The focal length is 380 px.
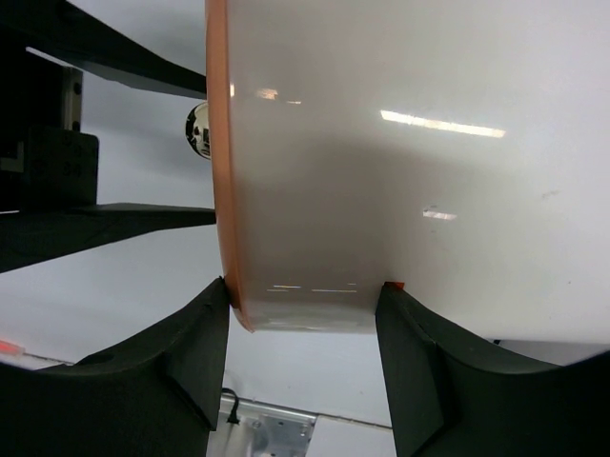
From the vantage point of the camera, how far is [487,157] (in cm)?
10.5

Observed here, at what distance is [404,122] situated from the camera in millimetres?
103

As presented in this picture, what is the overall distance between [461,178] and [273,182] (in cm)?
5.4

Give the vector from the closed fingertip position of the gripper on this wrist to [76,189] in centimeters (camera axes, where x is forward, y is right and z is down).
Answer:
(4.0, -11.7, -4.4)

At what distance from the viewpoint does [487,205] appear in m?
0.11

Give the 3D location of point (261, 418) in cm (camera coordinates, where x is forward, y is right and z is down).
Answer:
(47.7, -6.4, 23.7)

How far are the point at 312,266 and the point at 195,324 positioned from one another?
4.0 cm

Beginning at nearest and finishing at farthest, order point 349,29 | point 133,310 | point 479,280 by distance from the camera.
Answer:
point 349,29 → point 479,280 → point 133,310

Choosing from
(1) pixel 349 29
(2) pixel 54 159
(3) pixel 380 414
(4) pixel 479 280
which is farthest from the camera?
(3) pixel 380 414

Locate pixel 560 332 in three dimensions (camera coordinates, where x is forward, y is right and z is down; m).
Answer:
(0.133, 0.090, 0.036)

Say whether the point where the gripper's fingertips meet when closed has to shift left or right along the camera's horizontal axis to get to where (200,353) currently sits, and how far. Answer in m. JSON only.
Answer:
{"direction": "left", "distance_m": 0.026}

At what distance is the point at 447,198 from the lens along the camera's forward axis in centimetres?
10.9

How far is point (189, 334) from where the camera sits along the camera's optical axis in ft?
0.30

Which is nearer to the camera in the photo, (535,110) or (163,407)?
(163,407)

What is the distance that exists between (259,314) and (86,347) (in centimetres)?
43.2

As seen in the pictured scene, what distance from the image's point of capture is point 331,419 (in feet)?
1.58

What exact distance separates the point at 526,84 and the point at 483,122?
15 millimetres

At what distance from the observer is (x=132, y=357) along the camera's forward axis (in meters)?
0.07

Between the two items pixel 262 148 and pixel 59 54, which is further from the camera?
pixel 59 54

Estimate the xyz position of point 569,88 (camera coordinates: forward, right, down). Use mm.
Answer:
(101, 71, -40)

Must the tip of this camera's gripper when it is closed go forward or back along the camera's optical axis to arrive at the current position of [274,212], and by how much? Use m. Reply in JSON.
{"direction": "back", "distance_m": 0.037}

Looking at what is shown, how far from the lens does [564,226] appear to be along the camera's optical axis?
11.2 centimetres

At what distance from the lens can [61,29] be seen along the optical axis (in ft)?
0.45

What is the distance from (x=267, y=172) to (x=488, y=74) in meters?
0.07

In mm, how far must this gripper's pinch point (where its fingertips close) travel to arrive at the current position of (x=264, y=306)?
25

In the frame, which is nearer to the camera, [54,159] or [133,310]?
[54,159]

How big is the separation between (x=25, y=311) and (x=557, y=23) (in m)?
0.55
